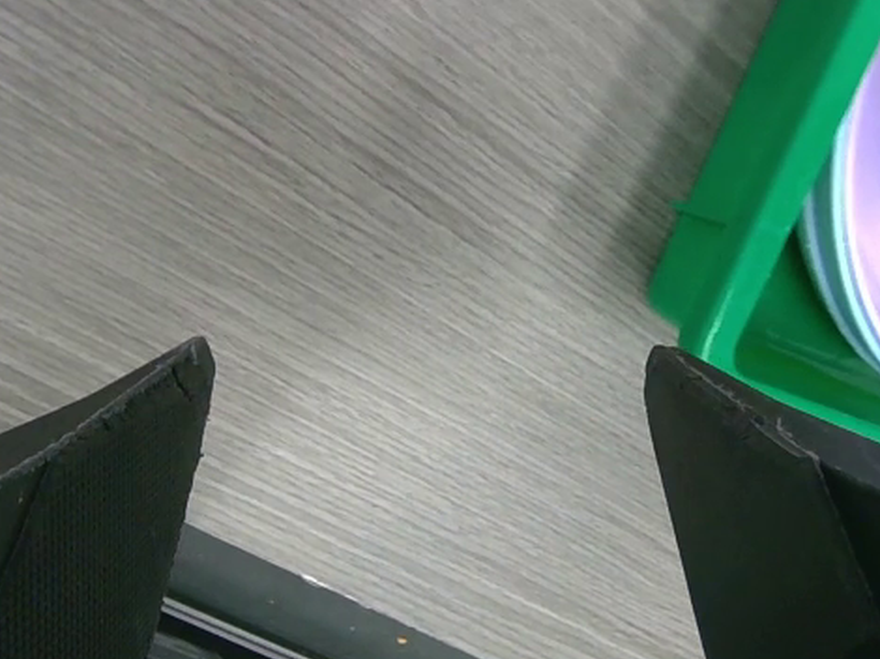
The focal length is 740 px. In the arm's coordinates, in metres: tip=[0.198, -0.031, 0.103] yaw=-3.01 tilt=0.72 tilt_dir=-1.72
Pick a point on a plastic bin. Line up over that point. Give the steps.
Plastic bin: pixel (770, 176)
Going straight down, the gripper lands at: (371, 274)
Offset right in the image ≈ 0.099 m
Offset up in the image ≈ 0.034 m
Image right, in the arm's axes = (cos(yaw), sin(yaw)) = (cos(-3.01), sin(-3.01)) = (-0.991, -0.131)
Image up, in the arm's axes = (-sin(yaw), cos(yaw)) = (0.131, -0.991)
Move = offset right * image right + offset up * image up = 0.099 * (-0.991, -0.131) + 0.034 * (0.131, -0.991) = (-0.094, -0.047) m
New position = tip + move = (0.198, -0.031) + (-0.094, -0.047) = (0.104, -0.078) m
Length of the move = sqrt((-0.094)^2 + (-0.047)^2) = 0.105 m
Already lined up (within 0.02 m)? 0.105 >= 0.02, so no
